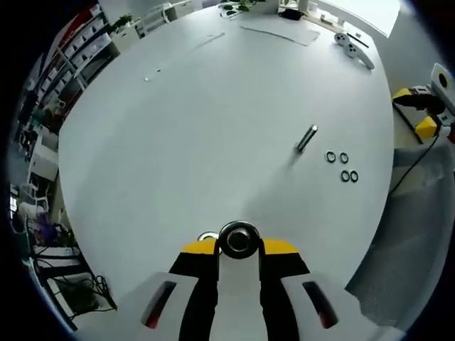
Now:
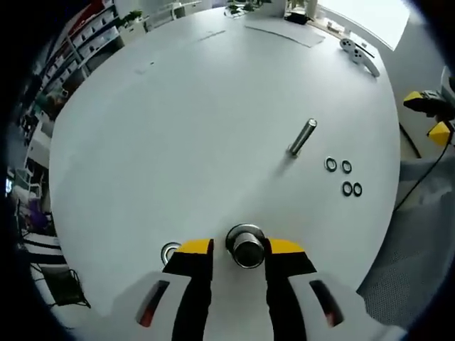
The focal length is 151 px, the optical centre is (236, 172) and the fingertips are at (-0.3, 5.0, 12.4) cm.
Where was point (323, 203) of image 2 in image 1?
[325, 190]
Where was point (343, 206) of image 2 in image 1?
[342, 191]
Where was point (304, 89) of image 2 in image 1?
[304, 90]
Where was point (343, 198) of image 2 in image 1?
[341, 185]
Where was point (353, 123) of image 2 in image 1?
[349, 118]
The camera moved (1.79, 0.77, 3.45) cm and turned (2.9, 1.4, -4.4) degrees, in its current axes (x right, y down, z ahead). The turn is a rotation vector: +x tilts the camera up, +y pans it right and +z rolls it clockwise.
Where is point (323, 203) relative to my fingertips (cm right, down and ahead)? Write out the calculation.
In image 1: (325, 190)
Lens distortion: too large to triangulate
Depth by eye ≈ 15.1 cm
Right of the camera ≈ 10.0 cm
Down from the camera ≈ 3.6 cm
Offset = (right, down, depth) − fingertips = (10.0, 3.6, 15.1) − (-0.3, 5.0, 12.4) = (10.3, -1.4, 2.7) cm
Would the fingertips close on that exact spot? no
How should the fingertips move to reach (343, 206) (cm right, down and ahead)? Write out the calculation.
In image 1: (342, 191)
Lens distortion: too large to triangulate
Depth by eye ≈ 14.8 cm
Right of the camera ≈ 13.2 cm
Down from the camera ≈ 4.2 cm
Offset = (right, down, depth) − fingertips = (13.2, 4.2, 14.8) − (-0.3, 5.0, 12.4) = (13.5, -0.8, 2.4) cm
Would the fingertips close on that exact spot? no
